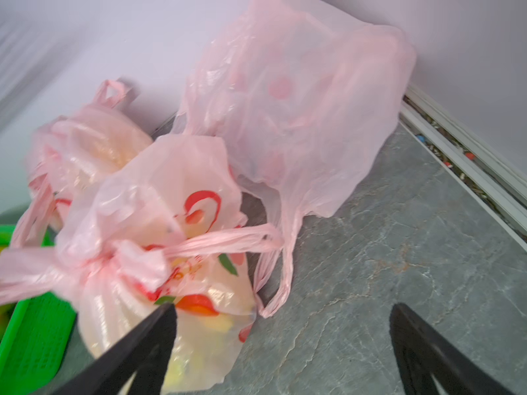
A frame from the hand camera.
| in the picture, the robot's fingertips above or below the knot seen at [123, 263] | below |
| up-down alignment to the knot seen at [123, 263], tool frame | down by 4.0 centimetres |
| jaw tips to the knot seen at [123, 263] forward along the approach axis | 7.2 centimetres |
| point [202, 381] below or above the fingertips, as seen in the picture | below |
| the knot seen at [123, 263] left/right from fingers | left by 12.8 centimetres |
